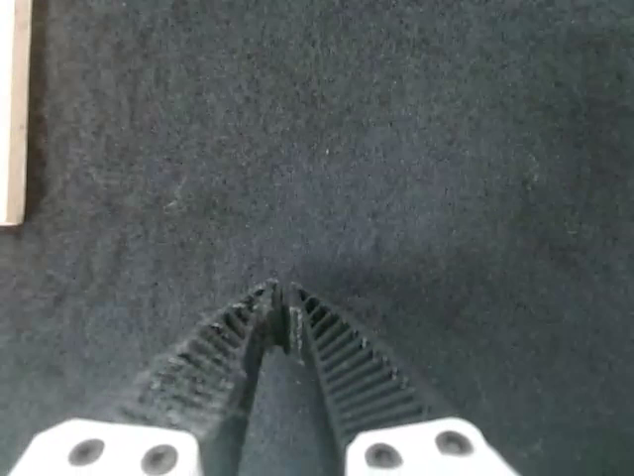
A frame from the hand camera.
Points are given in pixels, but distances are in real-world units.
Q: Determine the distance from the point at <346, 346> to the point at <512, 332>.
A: 73 millimeters
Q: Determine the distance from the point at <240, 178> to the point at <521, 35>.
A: 105 millimeters
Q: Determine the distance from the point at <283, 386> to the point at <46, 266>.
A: 84 millimeters
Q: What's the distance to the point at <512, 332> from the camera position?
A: 148 millimeters
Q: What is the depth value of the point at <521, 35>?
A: 150 millimeters
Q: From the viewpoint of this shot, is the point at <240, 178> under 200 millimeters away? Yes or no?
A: yes
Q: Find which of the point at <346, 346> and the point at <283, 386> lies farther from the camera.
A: the point at <283, 386>
